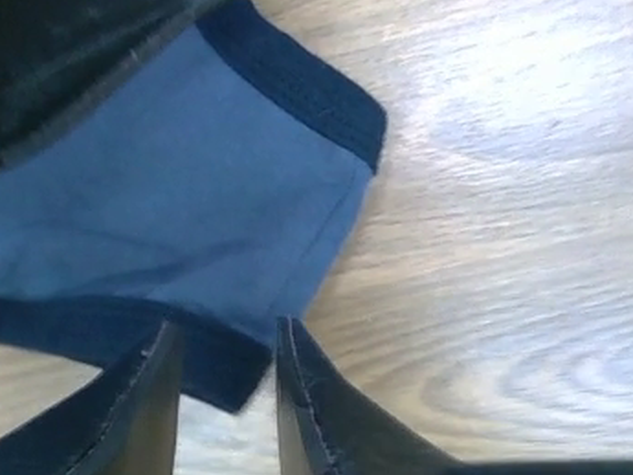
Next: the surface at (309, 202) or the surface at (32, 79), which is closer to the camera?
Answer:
Looks like the surface at (32, 79).
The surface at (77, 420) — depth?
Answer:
Depth: 9.0cm.
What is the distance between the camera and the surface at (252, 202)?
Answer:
Maybe 18.4cm.
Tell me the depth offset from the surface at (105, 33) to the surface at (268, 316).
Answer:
The surface at (268, 316) sits 6.7cm further back.
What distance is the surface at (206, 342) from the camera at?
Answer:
Approximately 18.9cm.
